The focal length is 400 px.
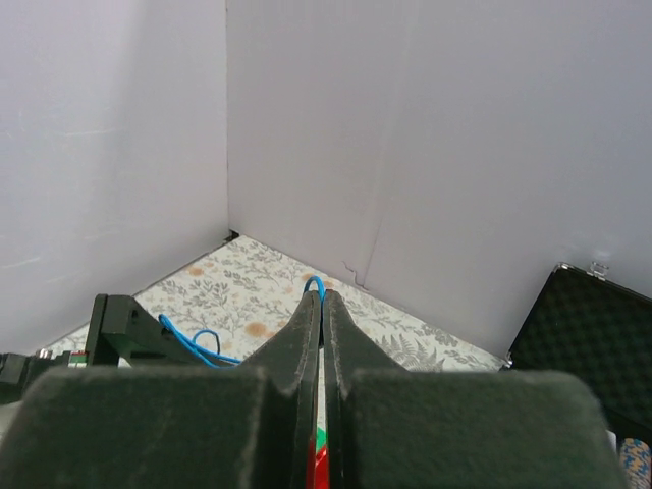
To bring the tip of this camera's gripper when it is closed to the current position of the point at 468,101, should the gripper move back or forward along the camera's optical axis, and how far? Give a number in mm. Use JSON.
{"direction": "forward", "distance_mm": 507}

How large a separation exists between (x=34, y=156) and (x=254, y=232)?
20.39 inches

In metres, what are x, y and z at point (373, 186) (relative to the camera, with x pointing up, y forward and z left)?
(0.125, 0.810, -0.095)

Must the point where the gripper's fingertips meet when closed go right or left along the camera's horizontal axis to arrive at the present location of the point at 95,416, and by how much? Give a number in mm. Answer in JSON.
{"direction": "left", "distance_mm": 17}

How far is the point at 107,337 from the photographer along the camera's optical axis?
0.201 m

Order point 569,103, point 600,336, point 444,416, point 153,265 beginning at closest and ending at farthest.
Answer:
1. point 444,416
2. point 569,103
3. point 600,336
4. point 153,265

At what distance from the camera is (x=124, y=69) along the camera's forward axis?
66.0 cm

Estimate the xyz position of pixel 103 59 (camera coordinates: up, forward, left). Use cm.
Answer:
(29.8, 62.3, 35.1)

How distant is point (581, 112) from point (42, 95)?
0.787m

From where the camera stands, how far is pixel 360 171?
81.0 cm

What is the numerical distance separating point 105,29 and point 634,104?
0.784 metres

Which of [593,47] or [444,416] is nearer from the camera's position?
[444,416]

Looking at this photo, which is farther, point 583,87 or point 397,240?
point 397,240

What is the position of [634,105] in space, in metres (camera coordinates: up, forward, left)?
(0.201, 0.553, -0.430)

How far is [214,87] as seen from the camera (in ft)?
2.762

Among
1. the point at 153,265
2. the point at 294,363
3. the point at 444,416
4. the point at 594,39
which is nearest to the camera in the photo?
the point at 444,416

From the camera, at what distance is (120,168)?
726mm

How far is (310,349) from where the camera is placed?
0.297ft

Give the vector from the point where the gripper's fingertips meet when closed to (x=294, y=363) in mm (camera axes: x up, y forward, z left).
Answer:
(-4, -68, 5)

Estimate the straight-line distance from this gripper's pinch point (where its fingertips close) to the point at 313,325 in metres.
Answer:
0.043

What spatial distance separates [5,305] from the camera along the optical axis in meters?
0.639

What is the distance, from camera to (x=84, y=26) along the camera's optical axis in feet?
1.908

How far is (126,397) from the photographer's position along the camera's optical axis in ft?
0.106

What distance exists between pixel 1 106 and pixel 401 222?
0.666 m

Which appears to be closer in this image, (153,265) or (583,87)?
(583,87)

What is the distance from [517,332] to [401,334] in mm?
222

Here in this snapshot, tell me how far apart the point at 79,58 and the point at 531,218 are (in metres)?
0.762
